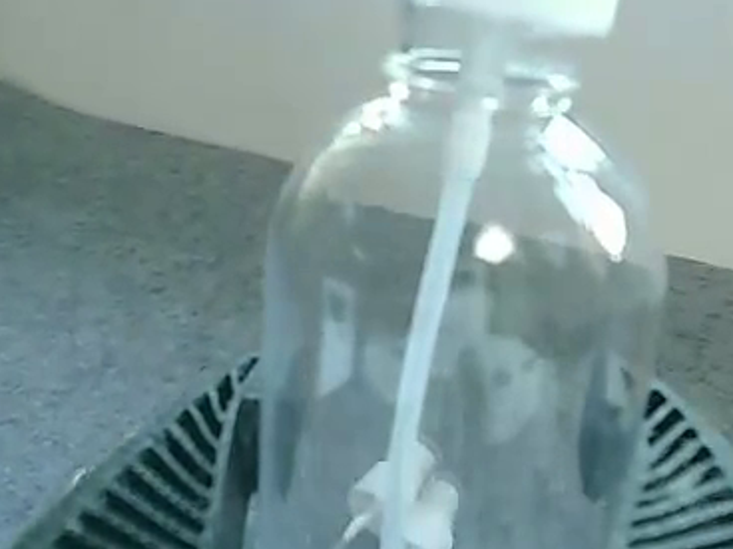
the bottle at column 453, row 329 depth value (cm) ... 9.2
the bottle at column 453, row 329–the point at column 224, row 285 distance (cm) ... 33.7
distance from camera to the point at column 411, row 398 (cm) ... 9.3
